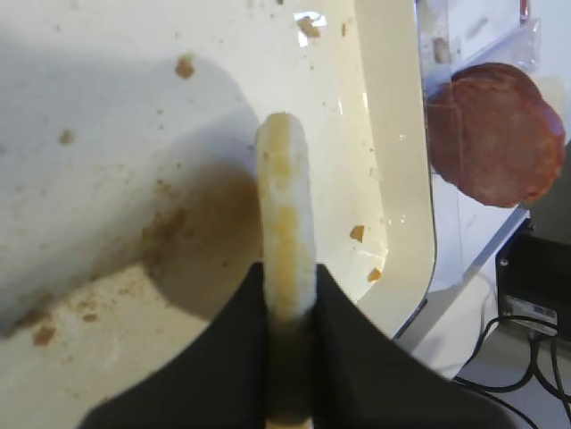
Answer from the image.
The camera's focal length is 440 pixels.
Query: Which of pixel (250, 188) or pixel (500, 382) is the shorter distance from the camera?
Result: Pixel (250, 188) and pixel (500, 382) differ in depth, and the closer of them is pixel (250, 188).
Query: Would you say pixel (493, 162) or pixel (97, 210) is farther from the camera?
Result: Checking pixel (493, 162) against pixel (97, 210), the farther from the camera turns out to be pixel (493, 162).
Query: Depth reading at pixel (512, 21)?
Result: Relative to the camera, pixel (512, 21) sits at a depth of 32.0cm.
Query: how far behind pixel (352, 73), depth-wise, is pixel (525, 63)?
Result: The depth offset of pixel (525, 63) relative to pixel (352, 73) is 13.7cm.
Query: Length of the straight line joining pixel (525, 63) and pixel (493, 162)?
Result: The distance from pixel (525, 63) to pixel (493, 162) is 17.1cm.
